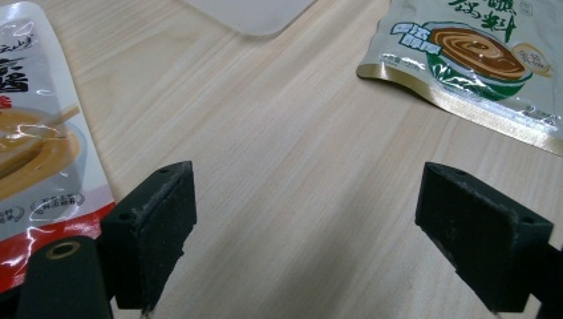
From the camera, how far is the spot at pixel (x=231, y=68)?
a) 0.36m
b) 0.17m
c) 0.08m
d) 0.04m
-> b
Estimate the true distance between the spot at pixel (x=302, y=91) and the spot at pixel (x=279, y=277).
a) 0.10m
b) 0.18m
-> a
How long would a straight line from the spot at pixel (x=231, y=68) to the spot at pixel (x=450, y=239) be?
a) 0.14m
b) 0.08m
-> a
